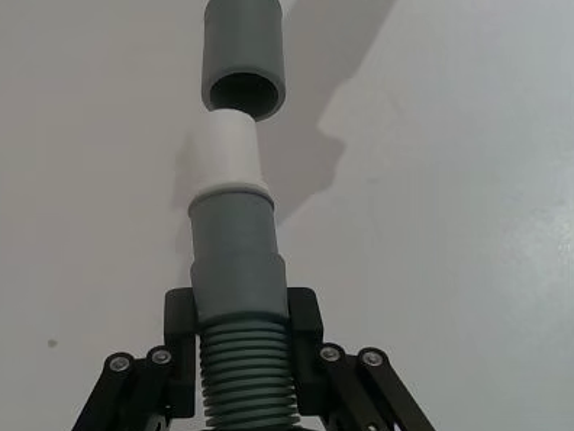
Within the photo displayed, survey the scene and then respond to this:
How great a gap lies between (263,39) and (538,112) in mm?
183

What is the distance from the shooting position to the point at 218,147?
0.527ft

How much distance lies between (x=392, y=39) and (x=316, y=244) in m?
0.14

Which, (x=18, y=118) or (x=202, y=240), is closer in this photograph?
(x=202, y=240)

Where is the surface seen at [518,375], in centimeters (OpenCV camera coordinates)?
(9.1, 6.4, 23.5)

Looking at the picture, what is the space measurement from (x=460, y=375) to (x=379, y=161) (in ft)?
0.37

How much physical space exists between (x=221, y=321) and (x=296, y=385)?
0.02 meters

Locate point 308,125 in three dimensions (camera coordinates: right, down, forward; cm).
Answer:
(1.0, -4.8, 31.5)

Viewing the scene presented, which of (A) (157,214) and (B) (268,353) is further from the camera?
(A) (157,214)

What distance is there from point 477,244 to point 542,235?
2.8cm

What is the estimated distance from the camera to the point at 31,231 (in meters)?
0.30

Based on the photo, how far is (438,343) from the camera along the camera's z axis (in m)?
0.24

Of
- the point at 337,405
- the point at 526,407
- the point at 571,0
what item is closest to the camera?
the point at 337,405

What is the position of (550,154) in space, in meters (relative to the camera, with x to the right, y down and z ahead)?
(0.126, -0.029, 0.291)

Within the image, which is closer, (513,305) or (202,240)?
(202,240)

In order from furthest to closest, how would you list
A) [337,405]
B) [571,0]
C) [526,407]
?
1. [571,0]
2. [526,407]
3. [337,405]

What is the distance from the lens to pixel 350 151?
30.3 cm

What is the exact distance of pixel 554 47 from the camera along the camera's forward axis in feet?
1.07

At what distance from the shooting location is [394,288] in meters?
0.26

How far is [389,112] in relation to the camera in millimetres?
314

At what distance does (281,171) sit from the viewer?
0.985ft

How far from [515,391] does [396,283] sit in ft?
0.21

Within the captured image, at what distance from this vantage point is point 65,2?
410 mm
